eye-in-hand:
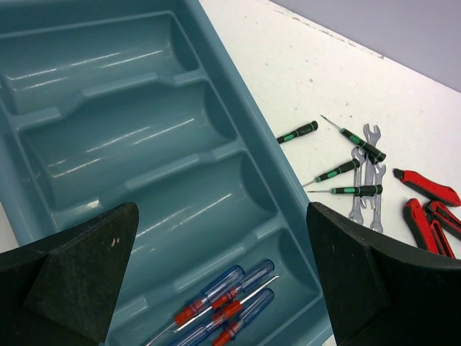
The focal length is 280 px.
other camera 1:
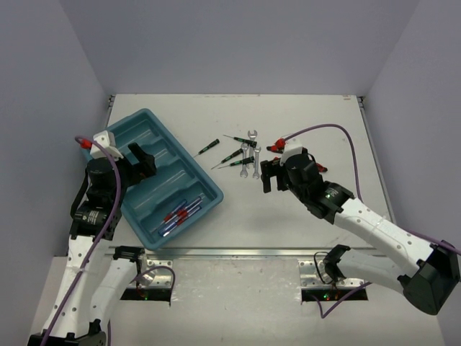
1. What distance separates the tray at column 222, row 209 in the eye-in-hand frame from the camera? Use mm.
405 millimetres
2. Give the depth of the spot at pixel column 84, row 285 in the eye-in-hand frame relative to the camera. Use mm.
97 millimetres
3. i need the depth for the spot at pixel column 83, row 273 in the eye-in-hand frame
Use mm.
96 millimetres
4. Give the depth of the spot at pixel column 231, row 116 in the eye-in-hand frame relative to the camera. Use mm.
399 millimetres
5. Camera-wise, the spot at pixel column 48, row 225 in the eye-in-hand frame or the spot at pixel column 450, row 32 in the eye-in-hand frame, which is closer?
the spot at pixel column 48, row 225 in the eye-in-hand frame
